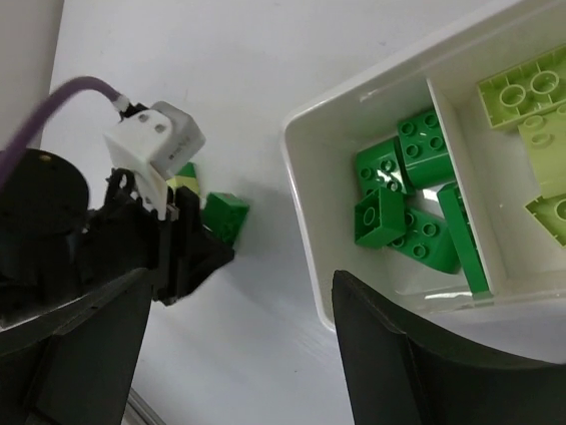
Operator: Hey, is the square dark green lego @ [379, 216] off to the left of your fingertips? Reply YES or NO.
Robot: NO
Operator: To reach the square dark green lego @ [379, 216], which way would the green-on-lime lego @ [530, 89] need to slide across the image, right or left?
Robot: Left
Operator: Getting the white tray @ [437, 74] to the green-on-lime lego @ [530, 89] means moving it which way on screen, right or left?
Robot: Right
Operator: With respect to the picture, does the square dark green lego @ [379, 216] head down or up to reach the green-on-lime lego @ [530, 89]?
Robot: Up
Operator: Looking at the frame, which way is the white tray @ [437, 74] from the square dark green lego @ [379, 216], up or down?
Robot: Up
